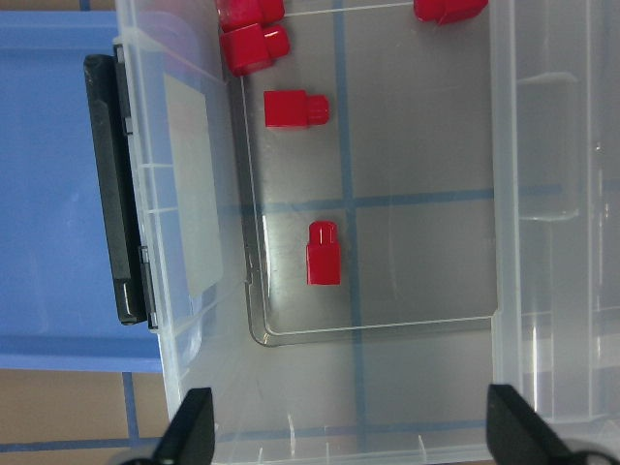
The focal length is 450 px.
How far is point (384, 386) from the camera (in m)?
0.46
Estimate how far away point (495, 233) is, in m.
0.44
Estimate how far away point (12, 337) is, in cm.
46.3
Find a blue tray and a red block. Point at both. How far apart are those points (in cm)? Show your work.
Blue tray: pixel (59, 324), depth ≈ 46.2 cm
Red block: pixel (322, 251), depth ≈ 40.9 cm
Offset in the image plane ≈ 28.0 cm
Depth offset = 46.2 - 40.9 = 5.3 cm
Total distance = √(offset in the image plane² + depth offset²) = √(28.0² + 5.3²) = 28.5 cm
